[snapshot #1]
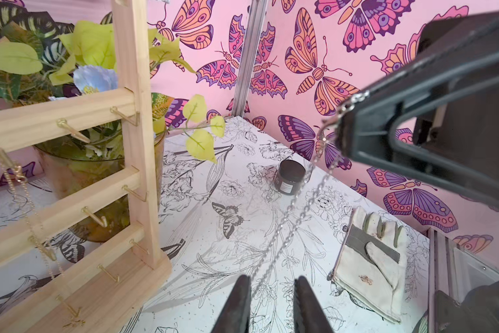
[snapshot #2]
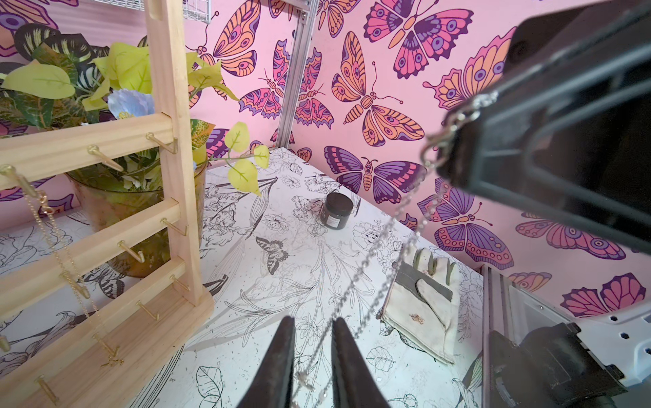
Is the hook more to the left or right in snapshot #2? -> left
